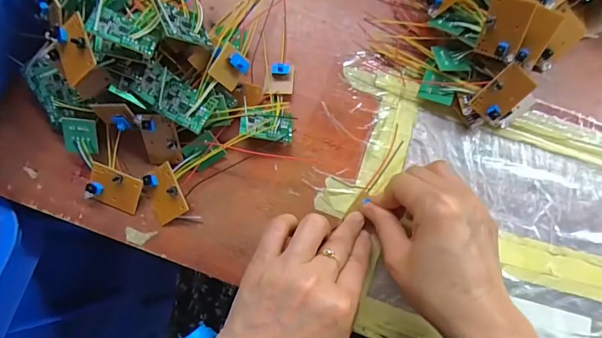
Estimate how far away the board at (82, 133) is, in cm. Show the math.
Edges: (62, 135), (97, 135)
Real size ≈ 2.8 cm
Apparent size = 97 - 62 = 35 px
Focal length ≈ 400 px
Depth = focal length * real size / apparent size = 400 * 2.8 / 35 = 32.0 cm
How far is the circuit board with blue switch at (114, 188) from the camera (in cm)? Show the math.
Edges: (89, 178), (139, 198)
Real size ≈ 4.4 cm
Apparent size = sqrt((139 - 89)^2 + (198 - 178)^2) = 54 px
Depth = focal length * real size / apparent size = 400 * 4.4 / 54 = 32.6 cm
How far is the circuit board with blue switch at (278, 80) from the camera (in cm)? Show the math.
Edges: (278, 62), (278, 94)
Real size ≈ 2.8 cm
Apparent size = 94 - 62 = 32 px
Depth = focal length * real size / apparent size = 400 * 2.8 / 32 = 35.0 cm
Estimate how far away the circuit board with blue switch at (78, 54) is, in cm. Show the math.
Edges: (77, 12), (73, 87)
Real size ≈ 5.3 cm
Apparent size = sqrt((77 - 73)^2 + (87 - 12)^2) = 75 px
Depth = focal length * real size / apparent size = 400 * 5.3 / 75 = 28.3 cm
